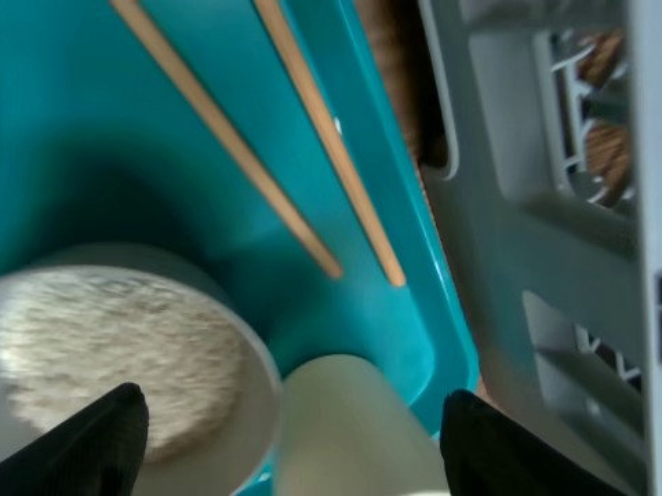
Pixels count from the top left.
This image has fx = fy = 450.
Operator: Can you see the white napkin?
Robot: nope
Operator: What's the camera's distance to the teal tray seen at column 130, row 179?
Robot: 15.8 cm
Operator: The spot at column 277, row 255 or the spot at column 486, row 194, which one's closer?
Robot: the spot at column 486, row 194
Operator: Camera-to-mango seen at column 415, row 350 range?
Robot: can't see any mango
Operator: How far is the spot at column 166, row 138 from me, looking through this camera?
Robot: 15.5 cm
